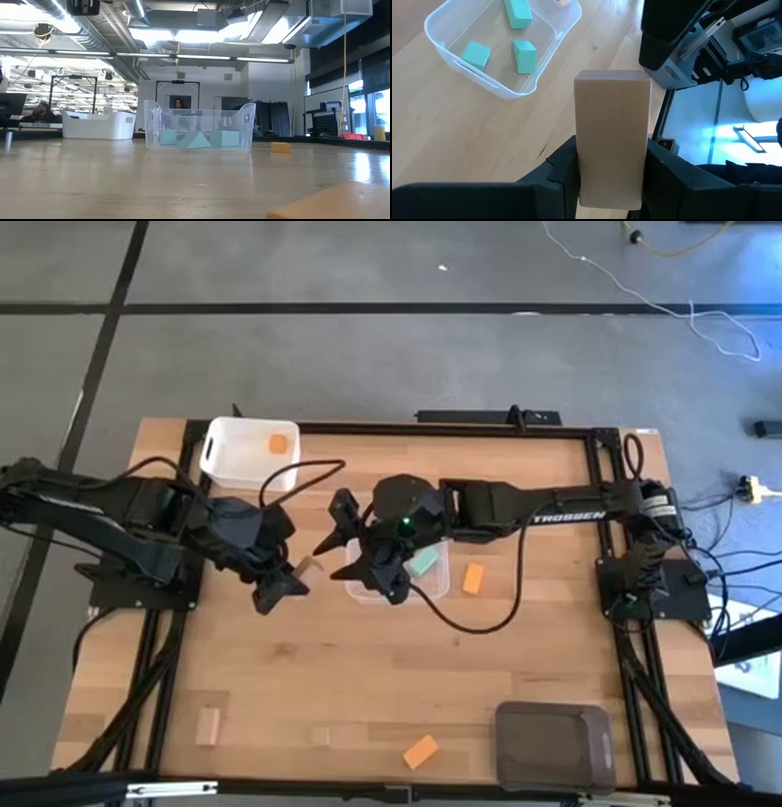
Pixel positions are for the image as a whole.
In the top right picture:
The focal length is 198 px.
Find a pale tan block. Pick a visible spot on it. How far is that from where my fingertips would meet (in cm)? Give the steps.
Where the fingertips would meet: at (606, 146), depth ≈ 11.0 cm
Pale tan block: at (612, 134), depth ≈ 8.1 cm
Forward = object depth - fingertip depth = 8.1 - 11.0 = -2.9 cm
Right of the fingertips ≈ 0.0 cm
Down from the fingertips ≈ -1.0 cm
Total distance = √(forward² + right² + down²) = √((-2.9)² + 0.0² + (-1.0)²) = 3.1 cm
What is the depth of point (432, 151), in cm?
25.9
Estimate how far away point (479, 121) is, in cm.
29.5
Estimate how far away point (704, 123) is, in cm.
215.6
